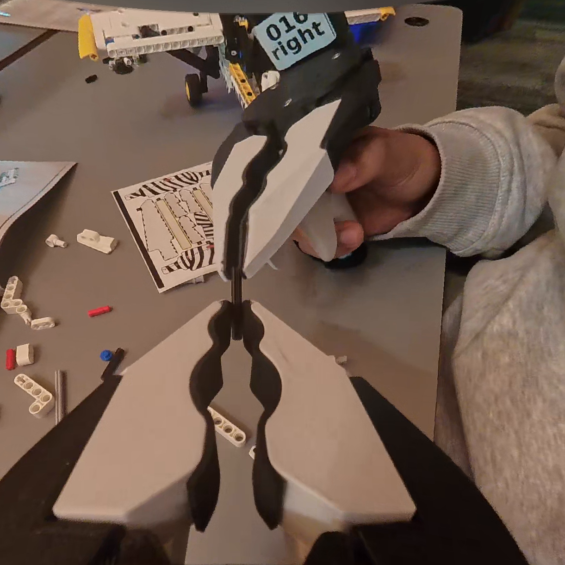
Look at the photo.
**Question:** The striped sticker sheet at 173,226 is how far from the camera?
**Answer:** Close to 32.2 cm.

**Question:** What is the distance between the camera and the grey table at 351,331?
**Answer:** Approximately 26.4 cm.

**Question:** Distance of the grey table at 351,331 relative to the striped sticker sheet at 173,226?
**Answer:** 17.4 cm

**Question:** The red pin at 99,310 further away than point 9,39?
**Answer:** no

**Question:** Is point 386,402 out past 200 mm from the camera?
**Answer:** no

